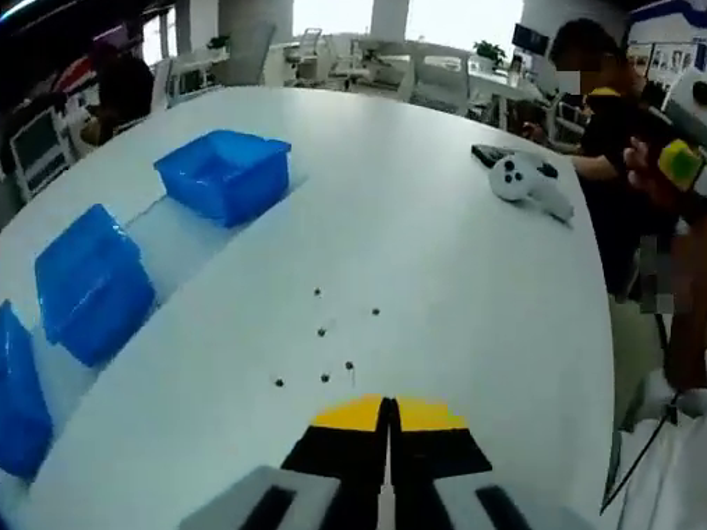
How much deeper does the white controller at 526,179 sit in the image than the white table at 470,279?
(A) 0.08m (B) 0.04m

A

